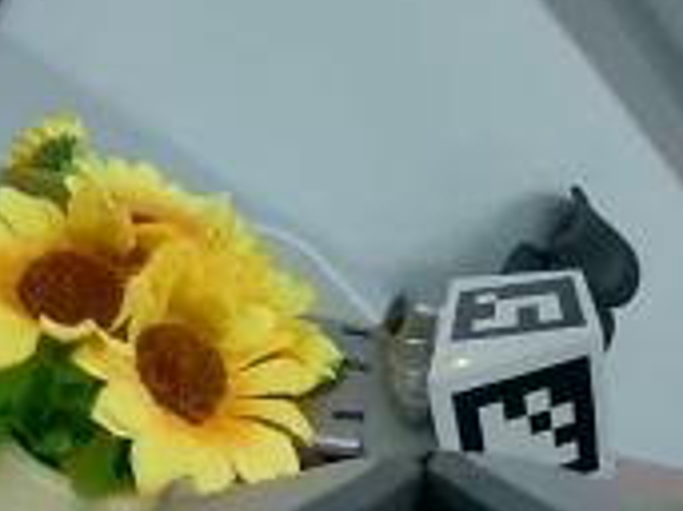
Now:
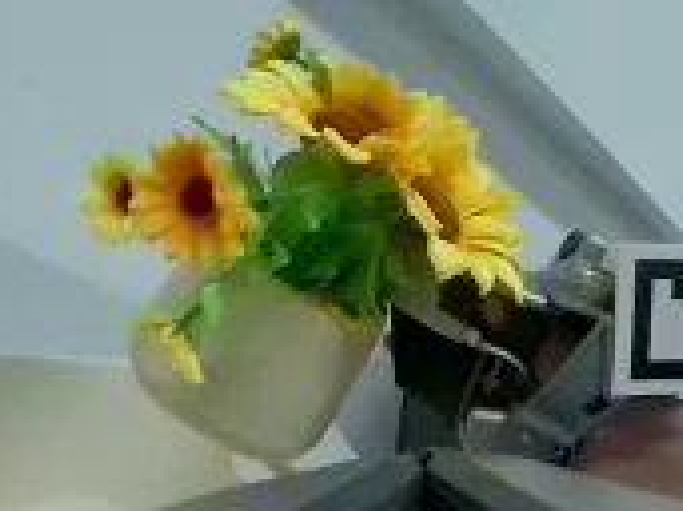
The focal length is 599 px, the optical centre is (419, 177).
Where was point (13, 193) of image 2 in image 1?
[93, 39]
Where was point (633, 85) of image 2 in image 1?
out of view
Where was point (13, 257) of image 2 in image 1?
[85, 103]
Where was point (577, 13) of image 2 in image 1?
out of view
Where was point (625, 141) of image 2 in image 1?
out of view
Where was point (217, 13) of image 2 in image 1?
out of view
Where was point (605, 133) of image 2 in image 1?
out of view
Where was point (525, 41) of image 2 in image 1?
out of view
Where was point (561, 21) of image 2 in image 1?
out of view
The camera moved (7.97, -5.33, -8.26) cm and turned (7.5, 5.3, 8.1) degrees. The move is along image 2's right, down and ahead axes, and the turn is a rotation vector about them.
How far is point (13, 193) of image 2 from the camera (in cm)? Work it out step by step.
In image 1: (93, 39)
Lens distortion: too large to triangulate
Estimated depth ≈ 79.0 cm
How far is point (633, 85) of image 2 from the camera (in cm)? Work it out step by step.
In image 1: out of view, so can't triangulate
Estimated depth ≈ 118.4 cm
